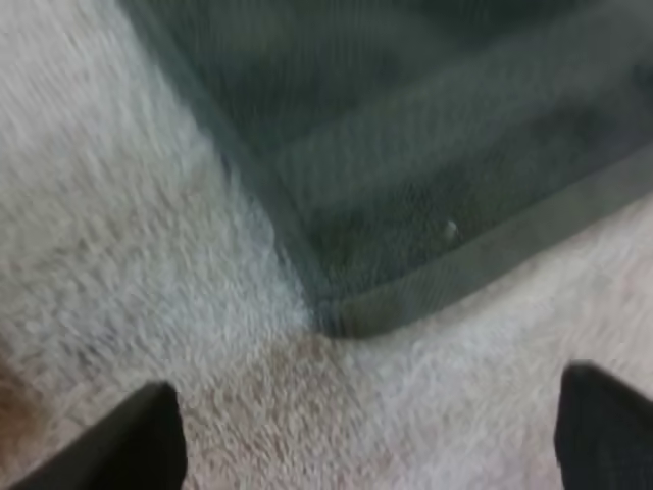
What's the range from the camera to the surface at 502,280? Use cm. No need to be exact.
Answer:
About 20 cm from the camera.
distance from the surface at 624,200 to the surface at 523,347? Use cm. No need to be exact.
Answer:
Straight line: 6 cm.
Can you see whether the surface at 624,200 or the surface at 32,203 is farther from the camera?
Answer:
It's the surface at 624,200.
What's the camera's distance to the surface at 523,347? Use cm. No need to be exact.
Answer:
Somewhere near 20 cm.
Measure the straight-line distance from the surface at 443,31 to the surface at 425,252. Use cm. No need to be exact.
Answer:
Best guess: 7 cm.
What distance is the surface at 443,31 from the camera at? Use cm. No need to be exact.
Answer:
20 cm.
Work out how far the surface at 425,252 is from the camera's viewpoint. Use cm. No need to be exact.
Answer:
19 cm, roughly.
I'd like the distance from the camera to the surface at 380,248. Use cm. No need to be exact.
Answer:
19 cm from the camera.
